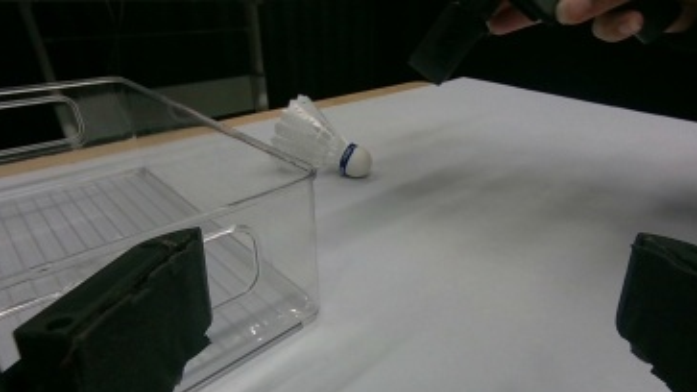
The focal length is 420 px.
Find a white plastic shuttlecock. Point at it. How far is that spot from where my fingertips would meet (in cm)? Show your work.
Where the fingertips would meet: pixel (410, 258), depth ≈ 11.4 cm
White plastic shuttlecock: pixel (308, 139), depth ≈ 34.5 cm
Ahead = object depth - fingertip depth = 34.5 - 11.4 = 23.1 cm
Right of the fingertips ≈ -6.5 cm
Down from the fingertips ≈ -8.3 cm
Straight-line distance = √(ahead² + right² + down²) = √(23.1² + (-6.5)² + (-8.3)²) = 25.4 cm
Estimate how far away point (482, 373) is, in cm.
18.6
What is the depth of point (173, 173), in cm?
30.9
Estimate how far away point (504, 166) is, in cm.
39.4
